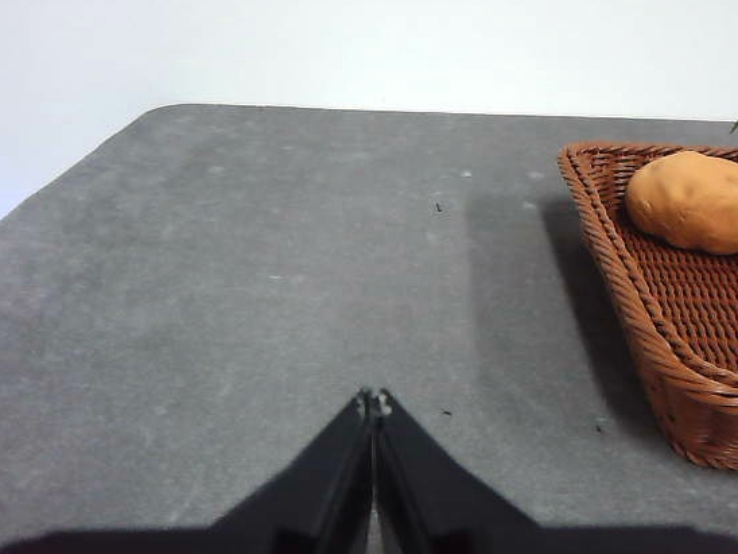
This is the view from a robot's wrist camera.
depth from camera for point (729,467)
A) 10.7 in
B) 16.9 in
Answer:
A)
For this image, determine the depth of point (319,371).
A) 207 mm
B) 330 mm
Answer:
B)
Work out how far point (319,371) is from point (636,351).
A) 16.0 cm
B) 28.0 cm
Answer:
A)
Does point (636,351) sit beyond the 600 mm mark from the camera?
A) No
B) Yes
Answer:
A)
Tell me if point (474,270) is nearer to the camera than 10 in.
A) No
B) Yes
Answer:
A)
